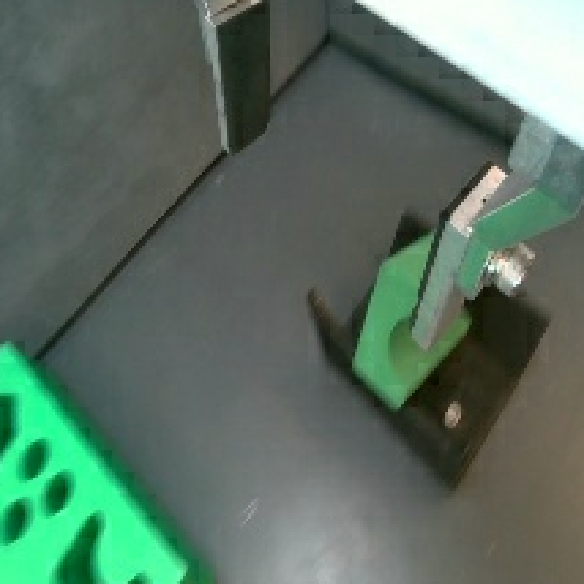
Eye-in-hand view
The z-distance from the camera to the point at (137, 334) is 15.6 inches.
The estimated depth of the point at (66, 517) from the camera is 11.3 inches.
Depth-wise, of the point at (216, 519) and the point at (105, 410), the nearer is the point at (216, 519).
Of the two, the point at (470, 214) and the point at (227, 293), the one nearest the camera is the point at (470, 214).
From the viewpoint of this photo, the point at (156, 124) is 17.0 inches away.
